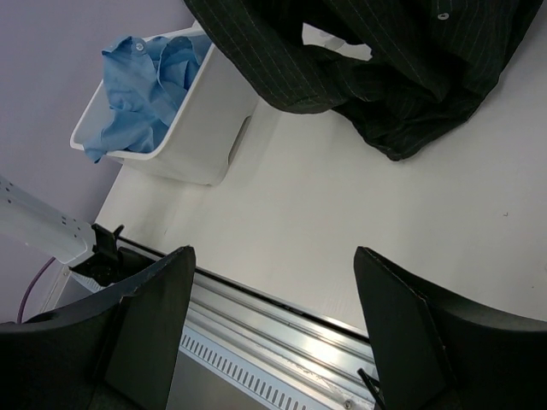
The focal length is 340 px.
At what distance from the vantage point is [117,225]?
80.5cm

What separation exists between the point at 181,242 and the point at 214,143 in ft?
0.677

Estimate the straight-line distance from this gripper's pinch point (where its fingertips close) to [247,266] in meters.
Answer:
0.426

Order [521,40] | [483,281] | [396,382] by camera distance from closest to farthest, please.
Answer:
[396,382]
[483,281]
[521,40]

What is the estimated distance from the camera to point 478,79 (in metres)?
0.417

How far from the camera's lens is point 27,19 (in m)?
0.713

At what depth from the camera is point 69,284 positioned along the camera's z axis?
815 millimetres

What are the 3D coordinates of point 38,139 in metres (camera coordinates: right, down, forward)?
(-0.551, -0.160, 0.766)

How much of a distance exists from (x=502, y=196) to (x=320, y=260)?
251 mm

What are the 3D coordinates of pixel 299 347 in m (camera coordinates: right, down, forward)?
(0.032, 0.193, 0.466)

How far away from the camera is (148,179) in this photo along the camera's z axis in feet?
2.657

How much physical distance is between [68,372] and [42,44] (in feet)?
3.033

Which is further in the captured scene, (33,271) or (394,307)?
(33,271)

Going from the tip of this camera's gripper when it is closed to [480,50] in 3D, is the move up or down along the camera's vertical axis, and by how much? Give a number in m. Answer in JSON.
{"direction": "up", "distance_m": 0.201}

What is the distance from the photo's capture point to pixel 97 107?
0.743 meters

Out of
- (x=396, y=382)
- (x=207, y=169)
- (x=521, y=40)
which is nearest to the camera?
(x=396, y=382)

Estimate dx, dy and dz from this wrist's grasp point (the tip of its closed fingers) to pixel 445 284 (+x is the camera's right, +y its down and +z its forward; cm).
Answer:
(20.8, 7.4, 25.7)

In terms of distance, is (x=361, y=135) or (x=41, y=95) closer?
(x=361, y=135)

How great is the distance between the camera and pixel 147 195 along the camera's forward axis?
78.5 cm

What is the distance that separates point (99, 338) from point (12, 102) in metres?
0.875

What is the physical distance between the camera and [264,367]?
1.576ft

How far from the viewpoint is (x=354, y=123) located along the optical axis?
518mm

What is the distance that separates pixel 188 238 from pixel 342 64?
0.446 metres

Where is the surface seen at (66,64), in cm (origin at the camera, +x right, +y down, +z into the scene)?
(-49.9, -34.2, 78.3)

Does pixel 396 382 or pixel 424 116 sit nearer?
pixel 396 382

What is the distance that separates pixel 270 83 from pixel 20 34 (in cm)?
69.7

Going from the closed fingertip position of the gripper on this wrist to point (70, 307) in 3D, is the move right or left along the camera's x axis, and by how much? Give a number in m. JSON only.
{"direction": "left", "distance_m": 0.050}
